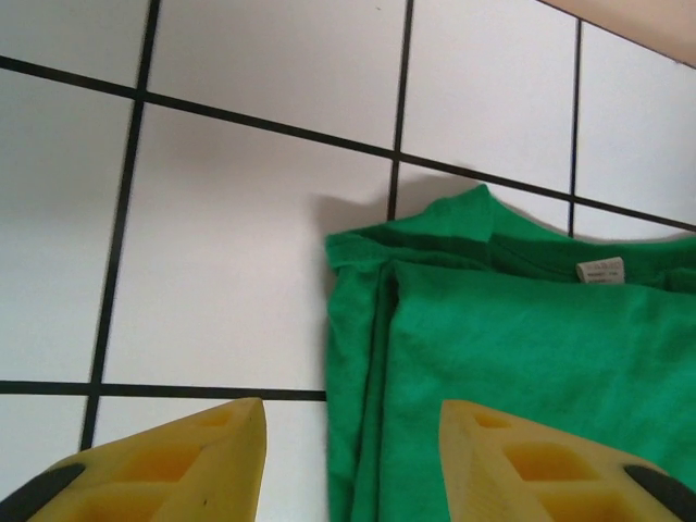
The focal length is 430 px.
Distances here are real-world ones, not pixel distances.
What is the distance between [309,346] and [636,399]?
14.7 centimetres

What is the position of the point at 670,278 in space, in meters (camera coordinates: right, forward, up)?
(0.176, 0.231, -0.008)

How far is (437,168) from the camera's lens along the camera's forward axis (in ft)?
0.618

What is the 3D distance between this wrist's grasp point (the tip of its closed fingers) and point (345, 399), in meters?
0.068

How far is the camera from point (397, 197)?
181mm

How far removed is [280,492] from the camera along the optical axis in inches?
6.17

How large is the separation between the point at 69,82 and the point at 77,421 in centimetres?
11.1

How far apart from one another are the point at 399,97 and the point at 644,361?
6.19 inches

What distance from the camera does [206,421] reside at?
3.12 inches

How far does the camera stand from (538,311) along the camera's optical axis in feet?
0.541

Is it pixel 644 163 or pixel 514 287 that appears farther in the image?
pixel 644 163

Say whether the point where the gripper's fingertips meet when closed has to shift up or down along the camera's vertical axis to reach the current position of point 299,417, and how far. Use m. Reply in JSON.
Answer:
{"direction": "down", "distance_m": 0.023}

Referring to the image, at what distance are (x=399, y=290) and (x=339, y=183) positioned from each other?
5.2 centimetres

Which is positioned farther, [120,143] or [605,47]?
[605,47]

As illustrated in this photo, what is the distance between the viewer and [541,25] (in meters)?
0.215

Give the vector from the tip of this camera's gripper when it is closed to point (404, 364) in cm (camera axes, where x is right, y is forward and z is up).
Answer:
(1.9, 5.7, -0.1)

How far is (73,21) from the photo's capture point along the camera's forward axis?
142mm

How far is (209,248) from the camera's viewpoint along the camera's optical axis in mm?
153

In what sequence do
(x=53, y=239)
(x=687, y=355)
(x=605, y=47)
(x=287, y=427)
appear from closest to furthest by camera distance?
(x=53, y=239) < (x=287, y=427) < (x=687, y=355) < (x=605, y=47)

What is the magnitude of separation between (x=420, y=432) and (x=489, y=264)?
0.078m

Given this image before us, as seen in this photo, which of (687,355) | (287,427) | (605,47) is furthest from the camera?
(605,47)

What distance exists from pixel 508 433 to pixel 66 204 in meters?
0.143

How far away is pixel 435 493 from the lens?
0.507 feet

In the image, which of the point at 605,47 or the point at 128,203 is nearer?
the point at 128,203

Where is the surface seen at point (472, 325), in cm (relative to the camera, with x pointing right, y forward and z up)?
(4.6, 15.6, -2.3)

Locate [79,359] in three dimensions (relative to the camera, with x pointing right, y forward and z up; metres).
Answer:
(-0.086, 0.137, -0.031)

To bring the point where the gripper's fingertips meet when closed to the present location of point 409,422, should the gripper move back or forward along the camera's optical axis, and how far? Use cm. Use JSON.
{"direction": "forward", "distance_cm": 5.7}
